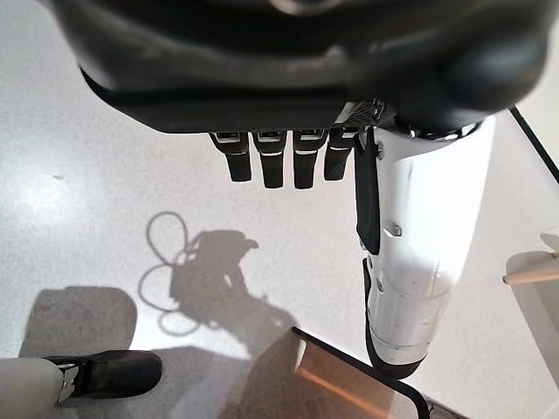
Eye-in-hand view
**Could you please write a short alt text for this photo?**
A wrist camera view looks down past black gripper fingers and a white robot limb to a pale floor with shadows.

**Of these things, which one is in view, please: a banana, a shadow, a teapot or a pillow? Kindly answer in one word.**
Shadow

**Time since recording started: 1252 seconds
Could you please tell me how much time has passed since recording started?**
1252 seconds

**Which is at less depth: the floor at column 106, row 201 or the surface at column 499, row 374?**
The floor at column 106, row 201

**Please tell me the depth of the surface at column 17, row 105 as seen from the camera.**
57 centimeters

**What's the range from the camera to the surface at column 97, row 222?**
55 centimeters

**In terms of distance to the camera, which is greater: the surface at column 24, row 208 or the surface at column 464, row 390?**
The surface at column 464, row 390

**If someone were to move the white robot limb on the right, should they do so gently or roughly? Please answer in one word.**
Gently

